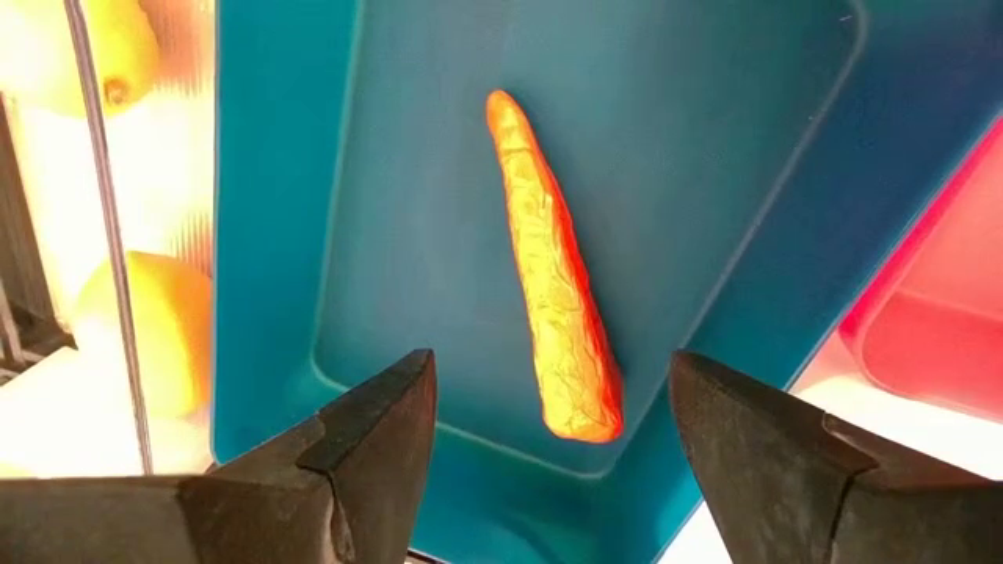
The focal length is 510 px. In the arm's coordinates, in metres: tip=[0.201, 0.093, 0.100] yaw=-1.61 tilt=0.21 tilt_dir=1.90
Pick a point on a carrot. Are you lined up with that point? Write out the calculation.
Carrot: at (572, 357)
Going straight down, the gripper lands at: (584, 224)
Gap right in the image ~ 0.000 m
Gap up in the image ~ -0.046 m
Image right, in the arm's axes = (cos(yaw), sin(yaw)) = (cos(-1.61), sin(-1.61)) = (-0.039, -0.999)
Image up, in the arm's axes = (-sin(yaw), cos(yaw)) = (0.999, -0.039)
Move = gap right * image right + gap up * image up = 0.000 * (-0.039, -0.999) + (-0.046) * (0.999, -0.039) = (-0.046, 0.002) m
Target = tip + move = (0.201, 0.093) + (-0.046, 0.002) = (0.155, 0.095) m
Length of the move = sqrt((-0.046)**2 + 0.002**2) = 0.046 m
Lined up (within 0.02 m)? 0.046 >= 0.02, so no
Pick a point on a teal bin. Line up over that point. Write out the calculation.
Teal bin: at (760, 126)
Going straight down, the gripper lands at: (584, 224)
Gap right in the image ~ 0.060 m
Gap up in the image ~ 0.040 m
Image right, in the arm's axes = (cos(yaw), sin(yaw)) = (cos(-1.61), sin(-1.61)) = (-0.039, -0.999)
Image up, in the arm's axes = (-sin(yaw), cos(yaw)) = (0.999, -0.039)
Move = gap right * image right + gap up * image up = 0.060 * (-0.039, -0.999) + 0.040 * (0.999, -0.039) = (0.038, -0.061) m
Target = tip + move = (0.201, 0.093) + (0.038, -0.061) = (0.239, 0.032) m
Length of the move = sqrt(0.038**2 + (-0.061)**2) = 0.072 m
Already lined up (within 0.02 m)? 0.072 >= 0.02, so no
